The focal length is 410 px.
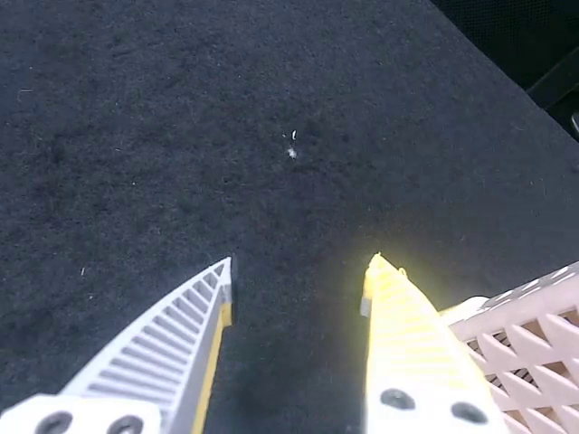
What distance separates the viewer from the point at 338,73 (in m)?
0.293

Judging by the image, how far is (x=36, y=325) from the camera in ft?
0.511

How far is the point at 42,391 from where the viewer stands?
0.147 metres

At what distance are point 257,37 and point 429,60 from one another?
0.154m

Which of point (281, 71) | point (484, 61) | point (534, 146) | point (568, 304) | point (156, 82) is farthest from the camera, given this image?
point (484, 61)

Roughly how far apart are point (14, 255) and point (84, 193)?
3.8 centimetres

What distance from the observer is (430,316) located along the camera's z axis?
0.103m

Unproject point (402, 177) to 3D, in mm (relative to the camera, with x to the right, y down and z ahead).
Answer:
(80, -22, 267)

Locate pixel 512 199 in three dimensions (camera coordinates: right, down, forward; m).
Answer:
(0.168, -0.009, 0.297)

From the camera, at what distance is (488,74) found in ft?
1.211

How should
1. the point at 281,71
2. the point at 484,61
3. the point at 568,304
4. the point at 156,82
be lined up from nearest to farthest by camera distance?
the point at 568,304
the point at 156,82
the point at 281,71
the point at 484,61

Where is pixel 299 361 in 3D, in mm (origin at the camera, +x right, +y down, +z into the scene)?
(9, 67, 185)

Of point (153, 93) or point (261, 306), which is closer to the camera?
point (261, 306)

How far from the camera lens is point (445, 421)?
7.1cm

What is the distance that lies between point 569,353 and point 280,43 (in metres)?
0.240

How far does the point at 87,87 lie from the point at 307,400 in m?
0.186

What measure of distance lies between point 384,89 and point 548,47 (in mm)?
342

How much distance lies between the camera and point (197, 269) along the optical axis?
0.618ft

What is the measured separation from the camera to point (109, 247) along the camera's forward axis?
0.179 meters

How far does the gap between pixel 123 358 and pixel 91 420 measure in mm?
20

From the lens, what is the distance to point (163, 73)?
9.24 inches

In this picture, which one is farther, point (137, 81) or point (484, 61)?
point (484, 61)
